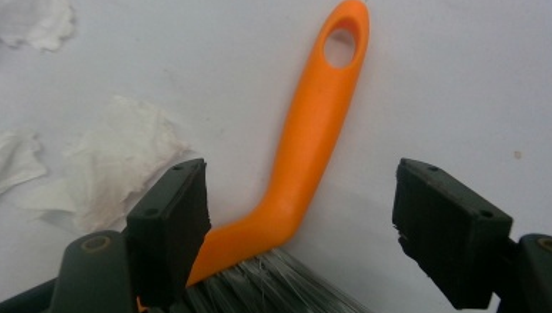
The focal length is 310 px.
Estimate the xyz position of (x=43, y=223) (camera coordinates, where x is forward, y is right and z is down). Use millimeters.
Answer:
(140, -107, 31)

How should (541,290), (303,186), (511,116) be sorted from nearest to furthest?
(541,290)
(303,186)
(511,116)

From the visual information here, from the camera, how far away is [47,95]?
0.487 feet

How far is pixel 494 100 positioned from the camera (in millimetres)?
150

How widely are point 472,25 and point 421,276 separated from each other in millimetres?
125

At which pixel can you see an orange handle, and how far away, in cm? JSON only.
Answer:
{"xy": [315, 126], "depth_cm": 13.1}

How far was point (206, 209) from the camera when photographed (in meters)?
0.10

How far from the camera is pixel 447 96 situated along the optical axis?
0.15 m

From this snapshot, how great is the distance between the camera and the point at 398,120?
0.487ft

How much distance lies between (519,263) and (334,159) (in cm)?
8.9

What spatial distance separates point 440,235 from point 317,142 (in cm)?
6.4

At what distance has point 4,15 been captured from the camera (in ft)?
0.47

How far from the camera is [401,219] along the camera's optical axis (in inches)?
3.74

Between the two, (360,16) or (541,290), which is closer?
(541,290)

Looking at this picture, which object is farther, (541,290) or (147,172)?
(147,172)

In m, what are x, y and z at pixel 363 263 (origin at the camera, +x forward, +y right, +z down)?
(0.140, 0.039, 0.049)

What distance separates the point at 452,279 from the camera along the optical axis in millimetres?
72

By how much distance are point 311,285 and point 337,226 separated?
2.9 cm
